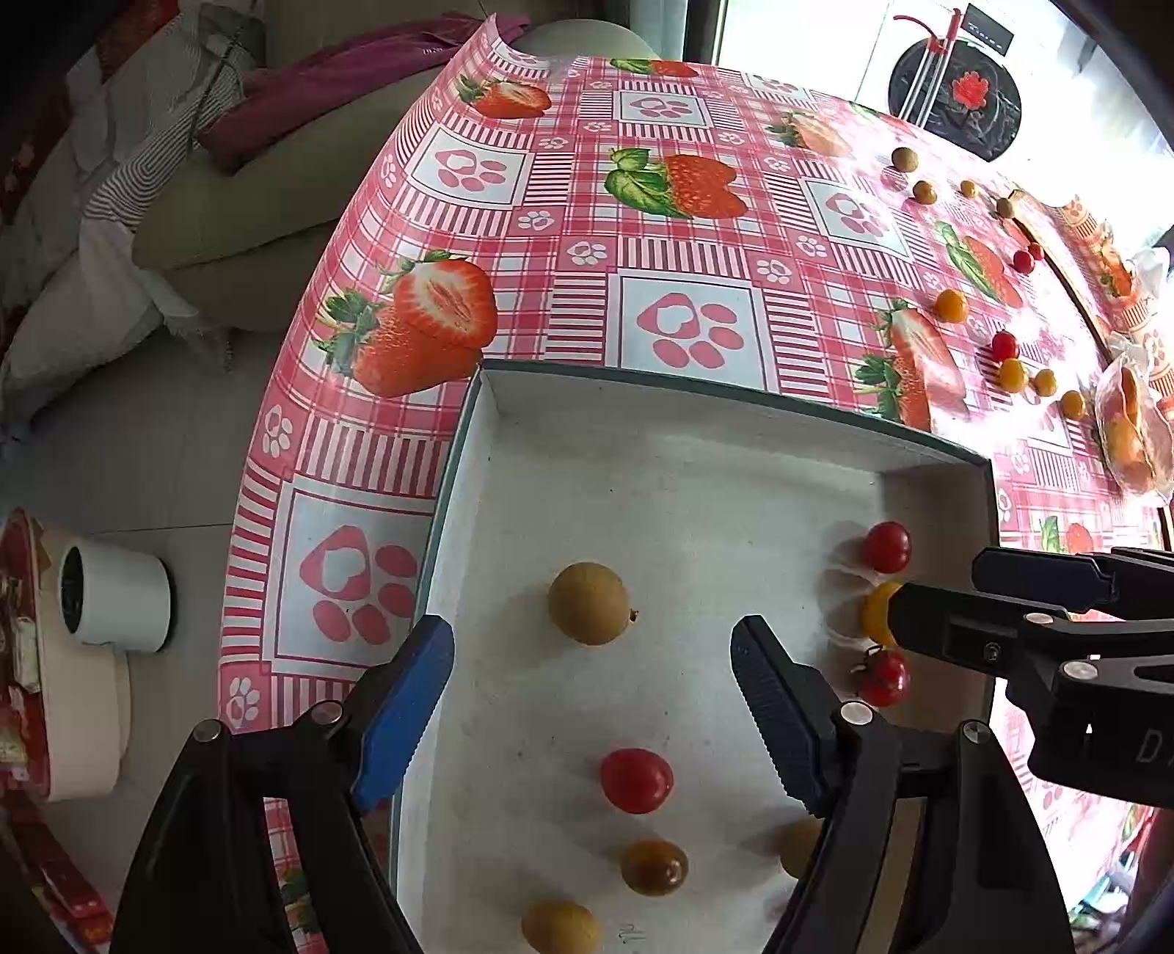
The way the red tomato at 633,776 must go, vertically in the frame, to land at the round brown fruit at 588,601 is up.
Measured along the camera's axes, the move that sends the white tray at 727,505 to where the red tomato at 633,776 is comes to 4 centimetres to the left, 8 centimetres down and 4 centimetres back.
